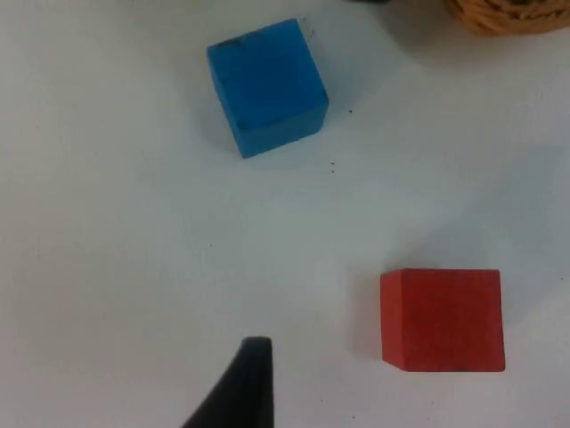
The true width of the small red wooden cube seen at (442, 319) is 6.5 centimeters.
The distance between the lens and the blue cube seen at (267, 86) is 27.9 centimeters.
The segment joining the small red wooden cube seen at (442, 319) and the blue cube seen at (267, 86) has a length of 14.4 centimeters.
